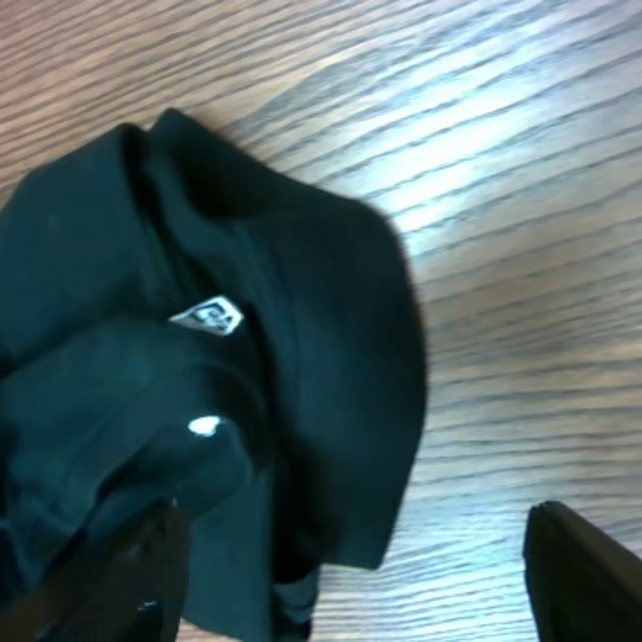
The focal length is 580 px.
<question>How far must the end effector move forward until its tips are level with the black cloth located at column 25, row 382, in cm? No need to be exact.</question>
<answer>Around 12 centimeters</answer>
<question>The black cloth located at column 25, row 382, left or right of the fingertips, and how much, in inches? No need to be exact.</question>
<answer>5 inches to the left</answer>
